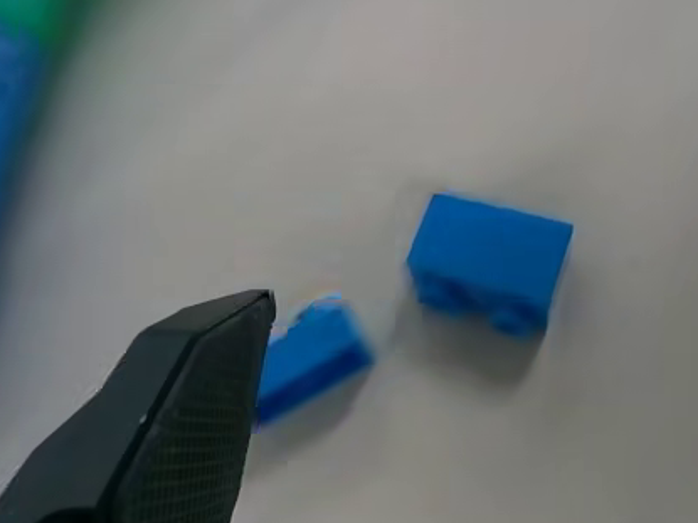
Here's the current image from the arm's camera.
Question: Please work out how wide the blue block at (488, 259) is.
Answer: About 1.3 inches, judging by the image.

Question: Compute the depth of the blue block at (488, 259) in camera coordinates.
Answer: About 5.6 inches.

